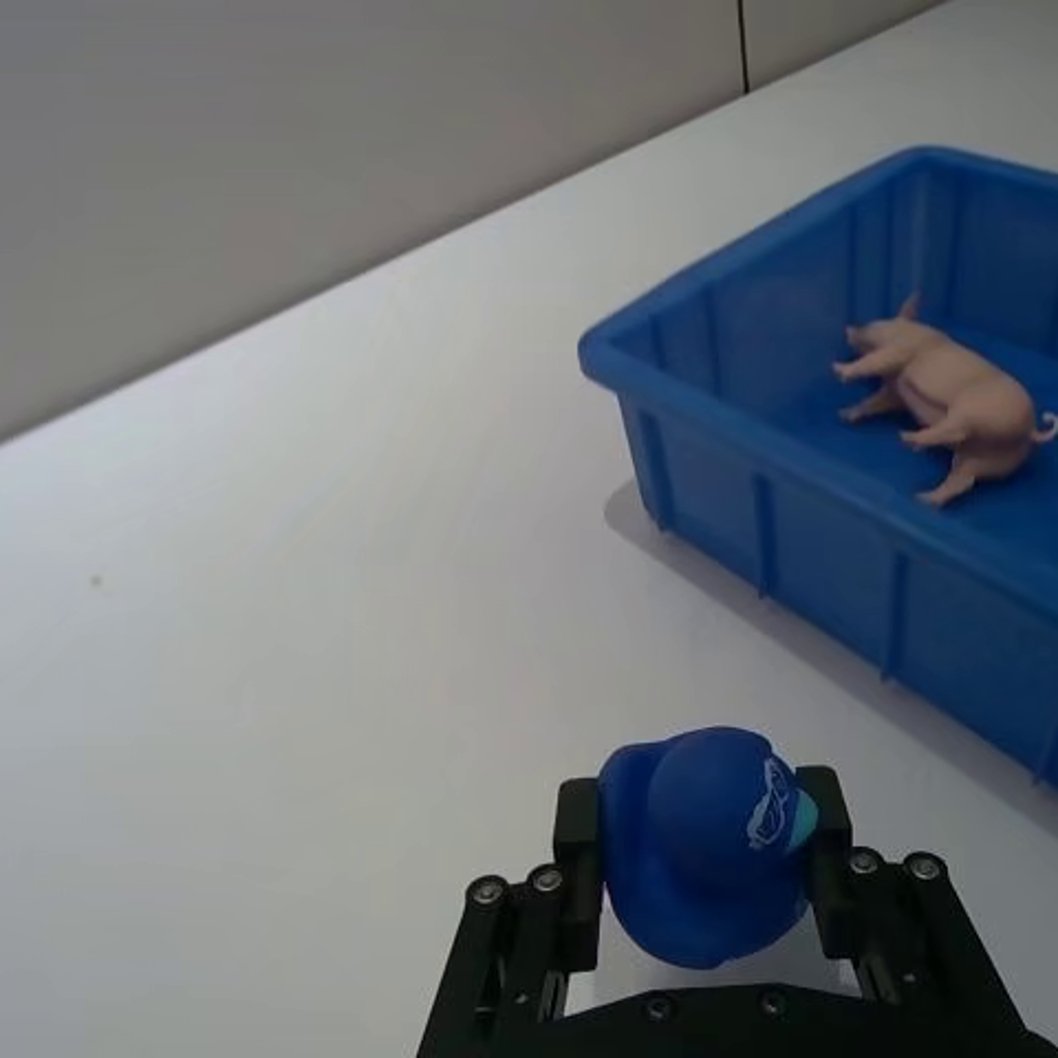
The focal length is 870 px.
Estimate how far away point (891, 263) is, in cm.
33.0
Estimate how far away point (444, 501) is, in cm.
32.1
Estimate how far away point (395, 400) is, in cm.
37.8
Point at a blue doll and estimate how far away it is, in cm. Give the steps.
Position in the image: (704, 849)
Edge pixels: (705, 728), (718, 964)
Size in the image = sqrt((718 - 705)**2 + (964 - 728)**2) = 236 px
True size ~ 4.4 cm
Depth = focal length * true size / size in the image = 870 * 4.4 / 236 = 16.2 cm
